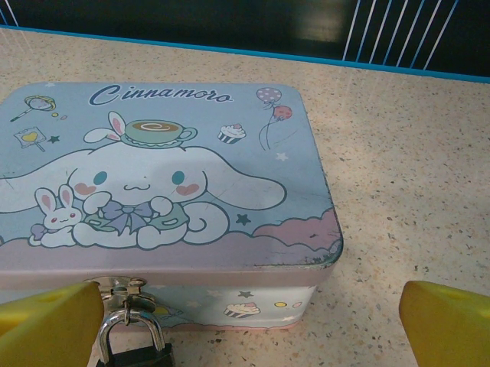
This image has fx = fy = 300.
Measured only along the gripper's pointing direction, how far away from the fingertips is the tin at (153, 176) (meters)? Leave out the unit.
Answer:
0.053
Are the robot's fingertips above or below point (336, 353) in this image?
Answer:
above
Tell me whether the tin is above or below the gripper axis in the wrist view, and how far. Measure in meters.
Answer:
up: 0.017
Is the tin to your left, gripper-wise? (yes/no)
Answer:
yes
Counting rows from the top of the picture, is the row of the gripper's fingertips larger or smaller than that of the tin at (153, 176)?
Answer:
larger
